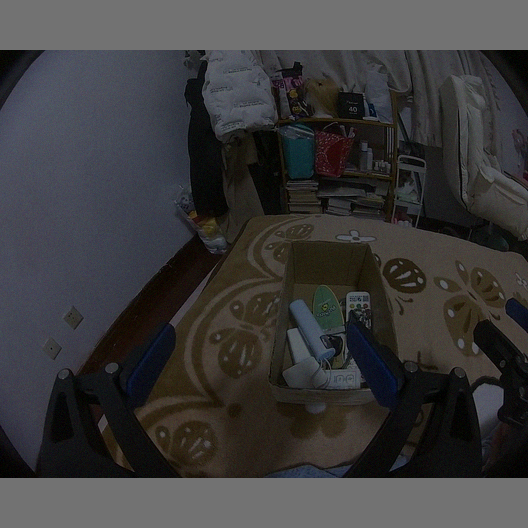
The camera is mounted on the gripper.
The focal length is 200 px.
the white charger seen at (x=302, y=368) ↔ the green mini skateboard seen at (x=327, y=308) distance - 4.8 inches
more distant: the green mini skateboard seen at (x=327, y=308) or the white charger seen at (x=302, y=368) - the green mini skateboard
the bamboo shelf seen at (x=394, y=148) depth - 31.8 inches
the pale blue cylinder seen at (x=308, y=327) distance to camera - 10.9 inches
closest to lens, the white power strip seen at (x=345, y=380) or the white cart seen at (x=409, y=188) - the white power strip
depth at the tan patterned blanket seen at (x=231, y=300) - 16.8 inches
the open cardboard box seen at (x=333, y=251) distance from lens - 13.6 inches
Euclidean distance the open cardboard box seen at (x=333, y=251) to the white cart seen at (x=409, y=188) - 42.3 inches
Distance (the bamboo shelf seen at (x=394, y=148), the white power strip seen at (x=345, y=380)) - 45.8 inches
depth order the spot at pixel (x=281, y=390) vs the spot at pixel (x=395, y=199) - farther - the spot at pixel (x=395, y=199)
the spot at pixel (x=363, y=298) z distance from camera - 11.7 inches
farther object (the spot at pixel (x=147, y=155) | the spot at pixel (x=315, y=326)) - the spot at pixel (x=147, y=155)
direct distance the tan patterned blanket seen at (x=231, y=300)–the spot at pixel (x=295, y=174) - 36.6 inches
